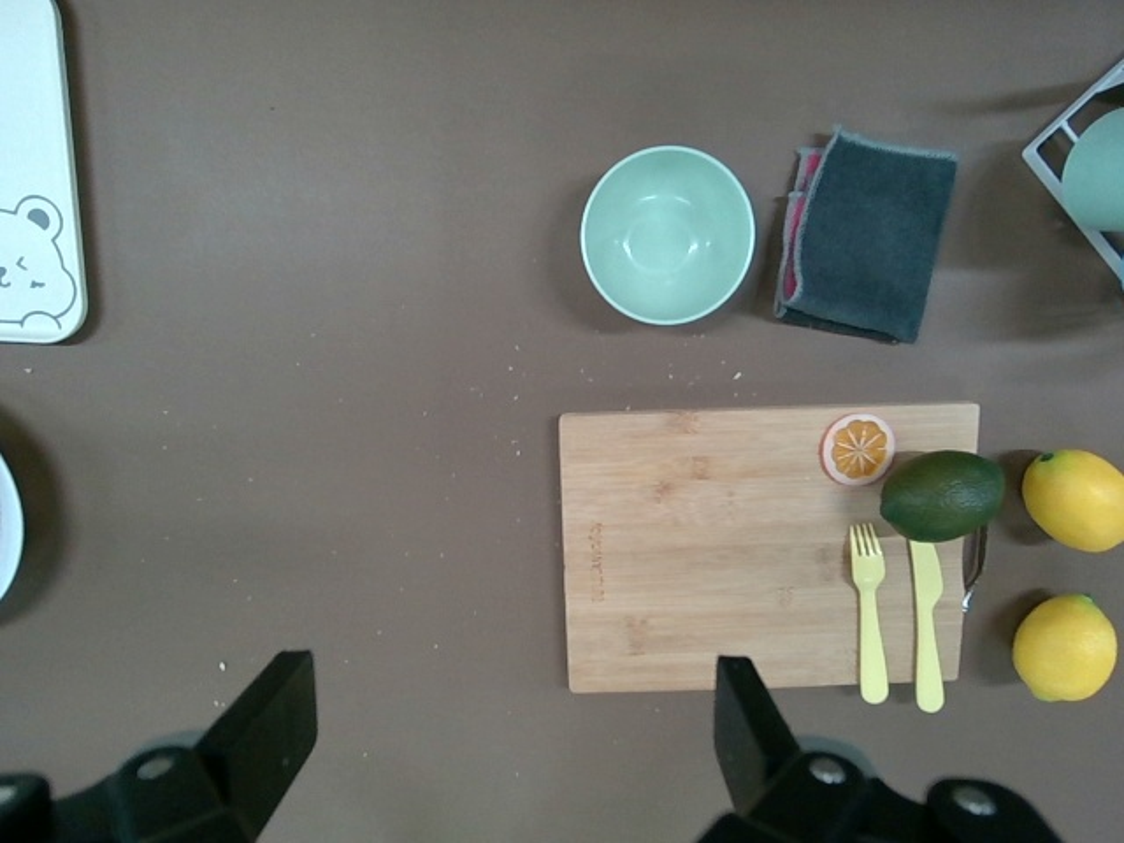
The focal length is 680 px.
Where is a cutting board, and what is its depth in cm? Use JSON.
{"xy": [705, 517], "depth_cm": 54.2}
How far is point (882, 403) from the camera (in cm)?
53.7
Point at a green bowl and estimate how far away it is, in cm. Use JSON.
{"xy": [670, 232], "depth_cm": 50.1}
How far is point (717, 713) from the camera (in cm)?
14.5
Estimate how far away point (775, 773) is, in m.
0.11
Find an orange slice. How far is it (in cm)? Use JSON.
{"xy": [856, 452], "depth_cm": 52.7}
